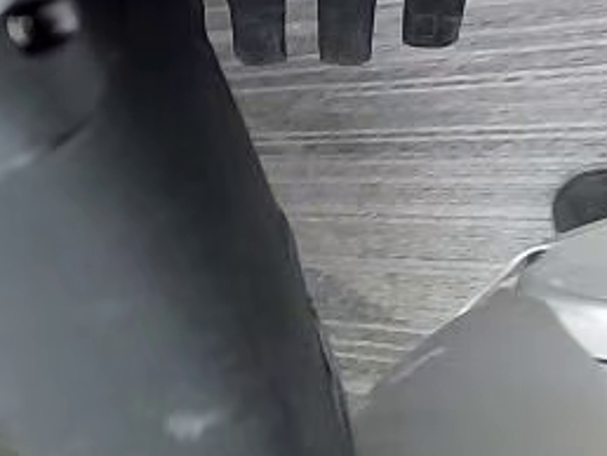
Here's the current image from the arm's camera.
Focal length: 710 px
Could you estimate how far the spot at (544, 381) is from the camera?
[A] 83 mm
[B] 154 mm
[B]
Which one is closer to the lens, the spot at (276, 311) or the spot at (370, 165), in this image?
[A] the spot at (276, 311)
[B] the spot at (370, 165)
[A]
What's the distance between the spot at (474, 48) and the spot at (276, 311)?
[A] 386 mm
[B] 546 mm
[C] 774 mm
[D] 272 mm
[B]
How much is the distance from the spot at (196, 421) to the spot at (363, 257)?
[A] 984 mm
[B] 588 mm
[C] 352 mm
[B]
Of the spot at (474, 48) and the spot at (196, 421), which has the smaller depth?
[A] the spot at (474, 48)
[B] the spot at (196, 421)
[B]
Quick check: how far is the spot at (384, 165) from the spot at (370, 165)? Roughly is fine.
13 mm.
